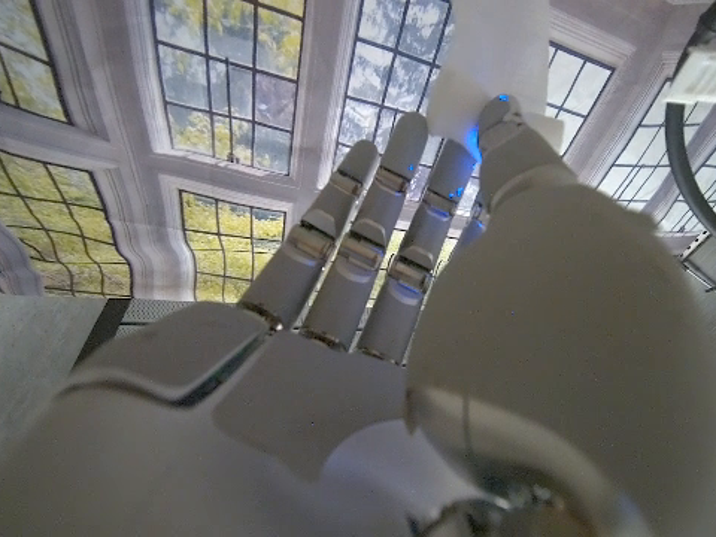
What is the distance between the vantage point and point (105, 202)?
0.592m

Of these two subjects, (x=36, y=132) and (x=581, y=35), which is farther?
(x=36, y=132)

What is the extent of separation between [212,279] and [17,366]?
766 millimetres

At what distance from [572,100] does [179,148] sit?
0.612 m

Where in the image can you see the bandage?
(491, 52)

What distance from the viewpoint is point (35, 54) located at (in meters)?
0.446

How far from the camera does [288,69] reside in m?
0.458

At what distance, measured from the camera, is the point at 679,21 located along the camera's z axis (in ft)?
1.531

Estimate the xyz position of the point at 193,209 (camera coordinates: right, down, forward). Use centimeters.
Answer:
(-27.6, -9.2, 60.2)

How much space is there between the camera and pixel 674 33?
474mm

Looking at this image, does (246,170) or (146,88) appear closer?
(146,88)

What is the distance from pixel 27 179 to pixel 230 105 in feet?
1.112

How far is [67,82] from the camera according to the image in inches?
18.32

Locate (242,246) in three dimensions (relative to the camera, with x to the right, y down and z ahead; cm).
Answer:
(-22.2, -3.8, 68.1)

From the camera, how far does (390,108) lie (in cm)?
49.5

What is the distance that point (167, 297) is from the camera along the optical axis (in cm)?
75.1

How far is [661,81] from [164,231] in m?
0.886
